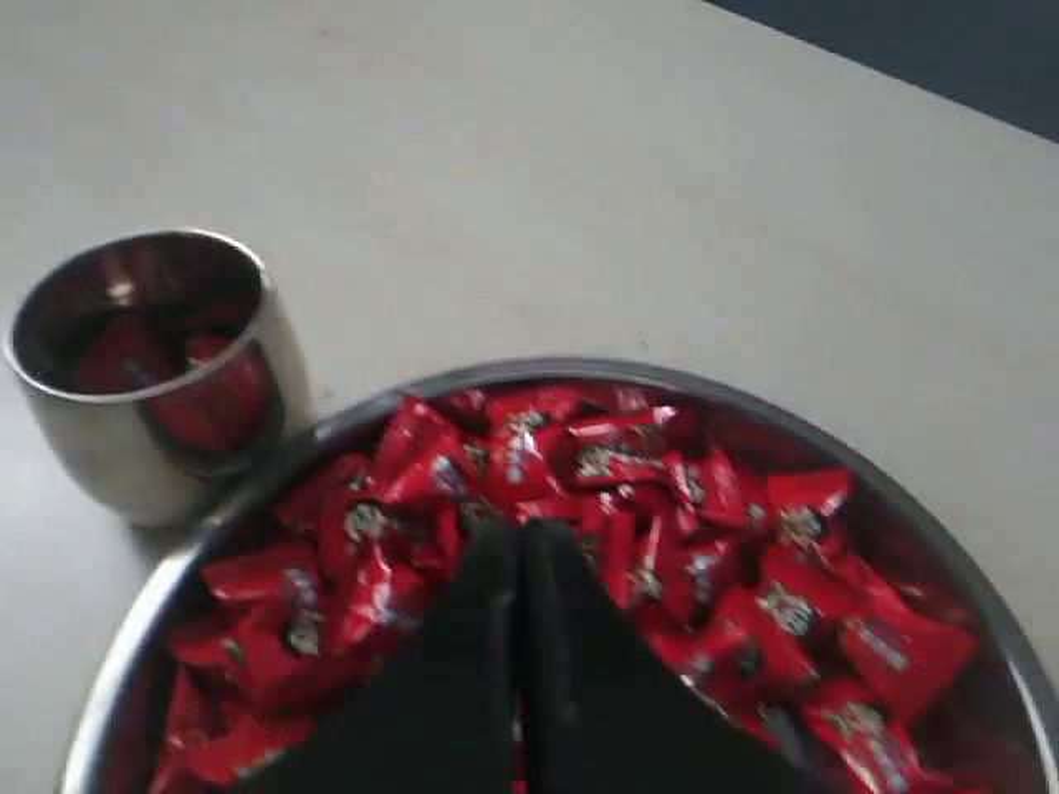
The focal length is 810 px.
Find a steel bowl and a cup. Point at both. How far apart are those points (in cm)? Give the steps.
Steel bowl: pixel (998, 718), depth ≈ 20.6 cm
Cup: pixel (156, 363), depth ≈ 25.9 cm
Difference across the image ≈ 25.2 cm
Depth difference = 25.9 - 20.6 = 5.3 cm
Straight-line distance = √(difference across the image² + depth difference²) = √(25.2² + 5.3²) = 25.8 cm
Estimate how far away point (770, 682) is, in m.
0.224
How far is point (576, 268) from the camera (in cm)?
35.3
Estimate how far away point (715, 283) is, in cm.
35.0
